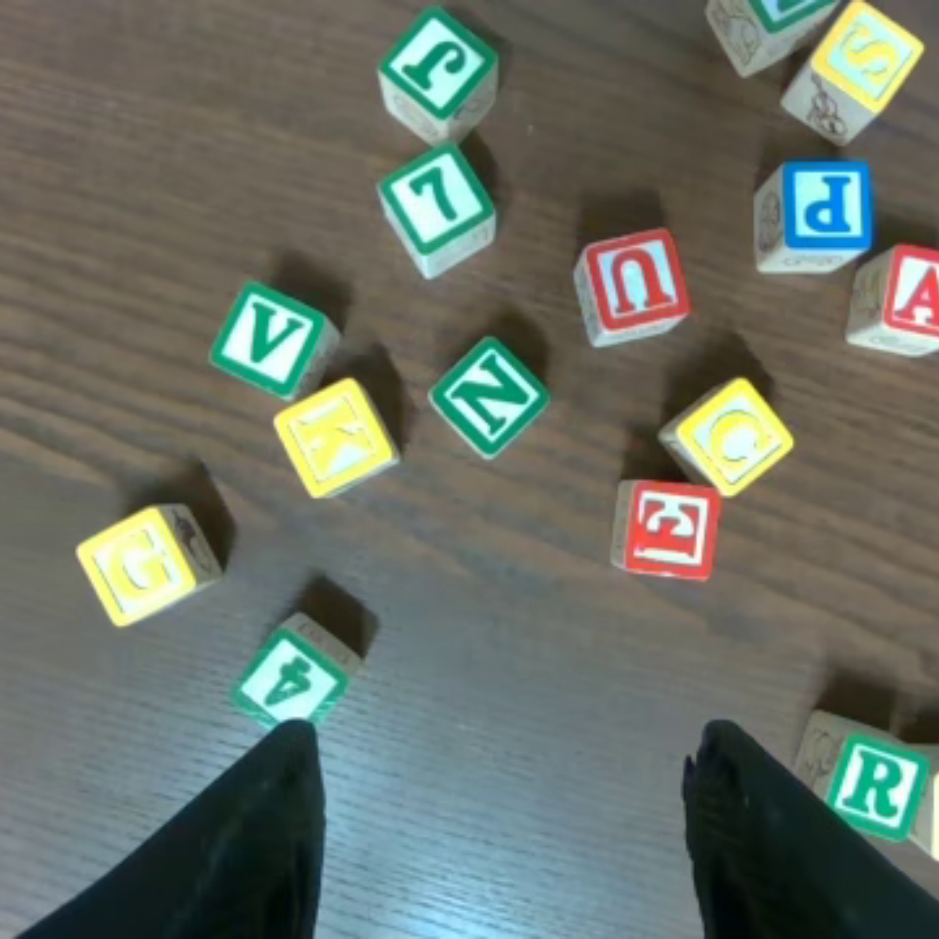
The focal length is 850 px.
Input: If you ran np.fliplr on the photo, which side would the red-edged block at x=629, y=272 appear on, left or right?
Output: Left
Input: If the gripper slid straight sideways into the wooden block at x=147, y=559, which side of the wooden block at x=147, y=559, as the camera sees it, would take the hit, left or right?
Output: Right
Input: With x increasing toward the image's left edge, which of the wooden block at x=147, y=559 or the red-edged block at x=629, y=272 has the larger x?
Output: The wooden block
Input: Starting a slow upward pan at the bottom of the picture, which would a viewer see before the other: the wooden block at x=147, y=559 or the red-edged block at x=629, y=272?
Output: The wooden block
